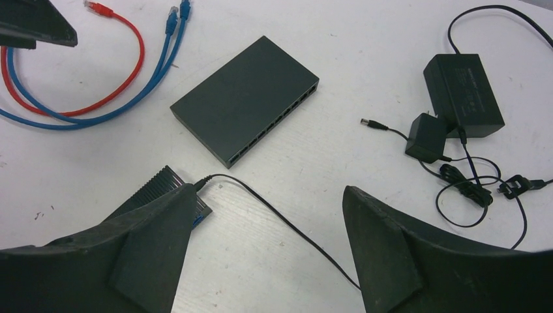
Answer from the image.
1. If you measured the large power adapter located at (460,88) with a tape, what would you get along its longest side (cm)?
about 11.3 cm
